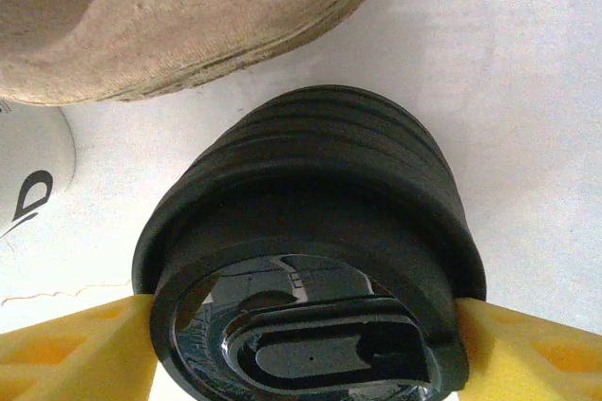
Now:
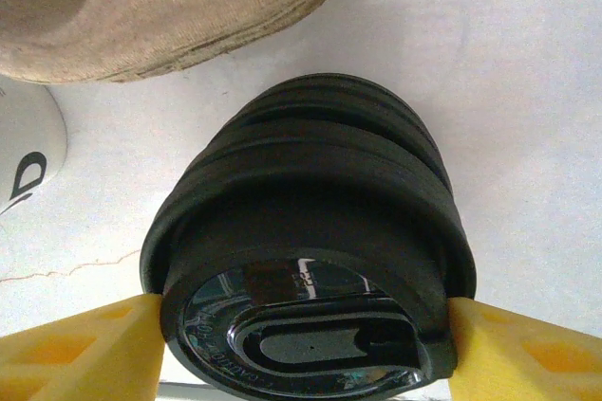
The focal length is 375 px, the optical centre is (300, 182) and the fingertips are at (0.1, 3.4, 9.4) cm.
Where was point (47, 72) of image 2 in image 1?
[41, 92]
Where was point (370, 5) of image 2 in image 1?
[393, 16]
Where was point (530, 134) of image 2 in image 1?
[557, 155]
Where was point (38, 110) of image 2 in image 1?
[46, 129]
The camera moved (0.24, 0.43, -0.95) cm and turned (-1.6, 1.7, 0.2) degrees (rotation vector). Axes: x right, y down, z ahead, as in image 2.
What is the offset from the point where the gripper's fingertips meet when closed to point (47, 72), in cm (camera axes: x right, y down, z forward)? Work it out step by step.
Same point in image 1: (41, 92)
Lens distortion: small
With the camera's turn undone = (41, 92) rotated by (1.6, -1.7, -0.2) degrees = (22, 80)
Parallax in x = 22 - 47 = -25 px
Pixels from centre = 22 - 300 = -278 px
Depth = (focal length * move right - pixels from centre * move ahead) / parallax = (375 * 0.24 - (-278) * (-0.95)) / (-25) = (90 - 264.1) / (-25) = -174.1 / (-25) = 7.0 cm
Right of the camera = (x - centre x) * depth / focal length = (47 - 300) * 7.0 / 375 = -4.7 cm
Down from the camera = (y - centre y) * depth / focal length = (72 - 182) * 7.0 / 375 = -2.1 cm
From the fingertips = (right, down, depth) - fingertips = (-4.7, -2.1, 7.0) - (0.1, 3.4, 9.4) = (-4.8, -5.5, -2.4) cm
Between the fingers? no
